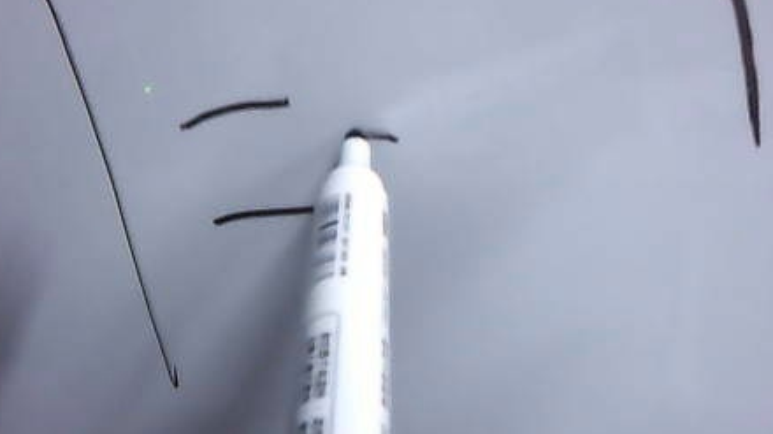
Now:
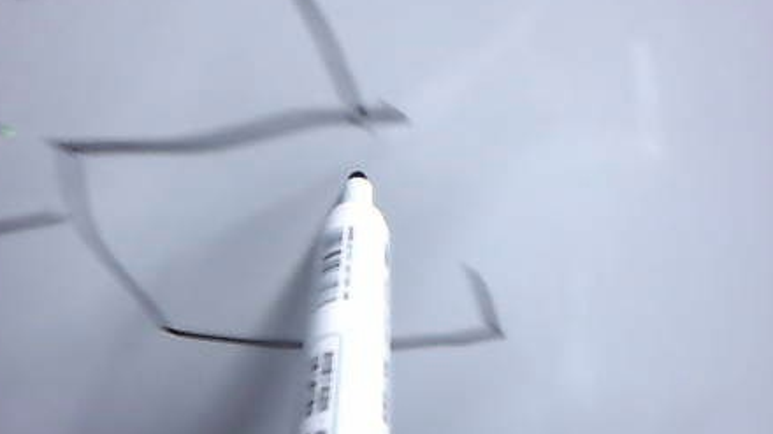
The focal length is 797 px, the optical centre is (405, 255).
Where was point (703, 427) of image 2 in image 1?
out of view
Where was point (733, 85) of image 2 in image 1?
out of view
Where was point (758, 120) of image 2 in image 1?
out of view
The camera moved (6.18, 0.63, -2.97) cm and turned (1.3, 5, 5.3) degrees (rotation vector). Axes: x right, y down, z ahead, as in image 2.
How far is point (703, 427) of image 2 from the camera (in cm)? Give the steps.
Match in image 1: out of view, so can't triangulate
Depth ≈ 21.6 cm
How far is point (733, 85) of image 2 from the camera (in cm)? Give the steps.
Match in image 1: out of view, so can't triangulate
Depth ≈ 16.5 cm
